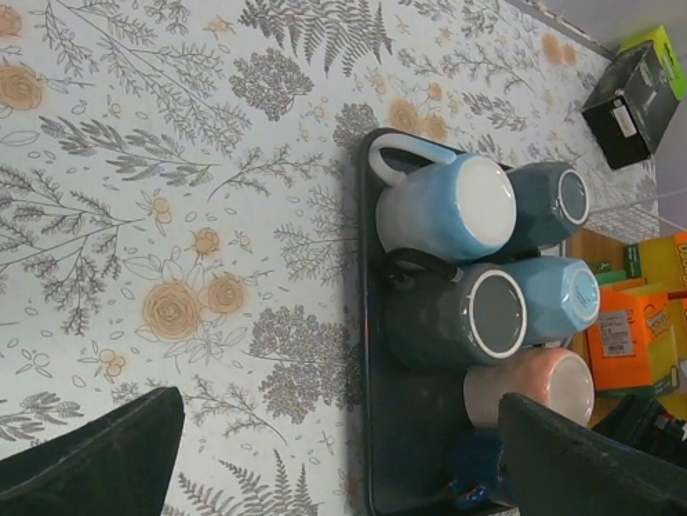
Is the black tray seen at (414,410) still farther away than 100 millimeters along the line the tool tip is pointing? (yes/no)
Answer: Yes
Left or right: which way must the jaws travel to line up with the black tray? Answer in a sentence.
Answer: Compared with the jaws, the black tray is off to the right.
Tell me the along-axis distance from the gripper's tips to the mug seen at (451,210). Answer in a sentence.
Answer: The approach-axis offset between the TCP and the mug seen at (451,210) is 252 millimeters.
What direction, left or right, puts the gripper in line with the mug seen at (451,210)? Answer in a sentence.
Answer: Horizontally, the mug seen at (451,210) is offset from the gripper to the right.
